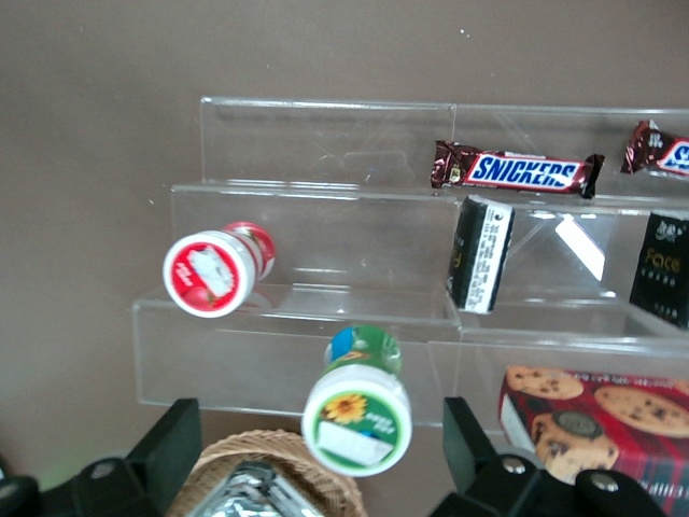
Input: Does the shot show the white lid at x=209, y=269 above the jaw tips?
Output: yes
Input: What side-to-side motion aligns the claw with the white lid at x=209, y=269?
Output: 3.1 in to the left
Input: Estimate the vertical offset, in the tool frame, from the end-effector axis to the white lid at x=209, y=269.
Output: 1.3 in up
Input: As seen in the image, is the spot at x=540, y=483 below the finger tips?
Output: yes
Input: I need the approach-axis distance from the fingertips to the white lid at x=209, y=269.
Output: 4.3 in
